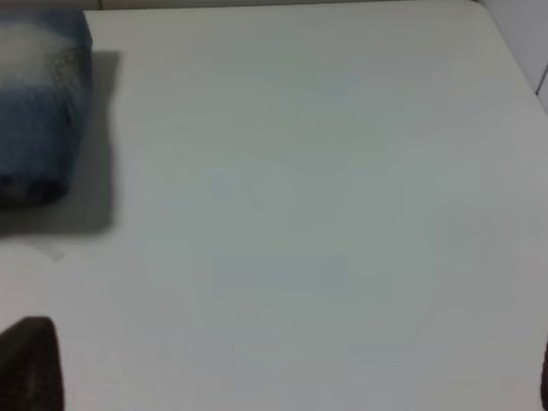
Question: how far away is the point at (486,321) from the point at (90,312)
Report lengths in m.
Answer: about 0.258 m

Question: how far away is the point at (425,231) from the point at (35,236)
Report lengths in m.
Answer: about 0.281 m

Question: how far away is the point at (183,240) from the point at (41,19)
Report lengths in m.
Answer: about 0.240 m

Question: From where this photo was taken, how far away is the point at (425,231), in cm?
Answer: about 47.0 cm

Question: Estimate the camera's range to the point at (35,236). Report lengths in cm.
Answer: about 45.6 cm

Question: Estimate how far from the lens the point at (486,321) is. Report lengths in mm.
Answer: about 420 mm

